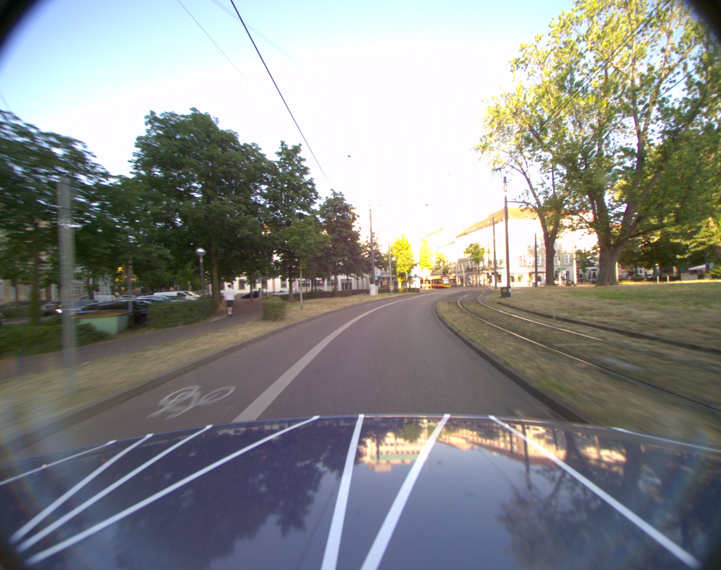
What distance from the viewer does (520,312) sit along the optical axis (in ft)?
39.0

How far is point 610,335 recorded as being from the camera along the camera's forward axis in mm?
6472

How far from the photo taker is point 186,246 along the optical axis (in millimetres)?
17383

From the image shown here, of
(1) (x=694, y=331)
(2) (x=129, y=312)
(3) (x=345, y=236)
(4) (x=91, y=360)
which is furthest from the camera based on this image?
(3) (x=345, y=236)

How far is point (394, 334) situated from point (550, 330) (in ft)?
16.2

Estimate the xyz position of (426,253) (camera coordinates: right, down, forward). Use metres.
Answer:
(17.35, -9.27, 67.65)

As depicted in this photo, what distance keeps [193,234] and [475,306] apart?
1808 centimetres

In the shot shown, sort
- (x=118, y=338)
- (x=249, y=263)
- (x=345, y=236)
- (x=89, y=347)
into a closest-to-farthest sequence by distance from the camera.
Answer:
(x=89, y=347) → (x=118, y=338) → (x=249, y=263) → (x=345, y=236)

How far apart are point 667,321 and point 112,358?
603 inches

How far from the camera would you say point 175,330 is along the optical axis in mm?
10505

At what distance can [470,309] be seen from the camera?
48.3 feet

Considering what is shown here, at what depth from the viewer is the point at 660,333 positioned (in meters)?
5.92

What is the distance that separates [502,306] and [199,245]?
19287mm

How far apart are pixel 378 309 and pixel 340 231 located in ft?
41.0

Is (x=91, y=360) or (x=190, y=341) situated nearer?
(x=91, y=360)

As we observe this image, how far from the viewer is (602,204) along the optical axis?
62.5 feet

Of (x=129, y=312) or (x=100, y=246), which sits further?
(x=129, y=312)

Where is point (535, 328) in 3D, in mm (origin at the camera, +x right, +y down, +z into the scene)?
(5629, 1311, 8229)

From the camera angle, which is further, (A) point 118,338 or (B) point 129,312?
(B) point 129,312

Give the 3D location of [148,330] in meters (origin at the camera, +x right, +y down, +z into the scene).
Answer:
(-8.69, 1.75, 10.29)

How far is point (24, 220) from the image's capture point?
28.6 ft

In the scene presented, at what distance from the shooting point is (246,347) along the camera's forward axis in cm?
647

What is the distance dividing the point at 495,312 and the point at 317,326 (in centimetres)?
892
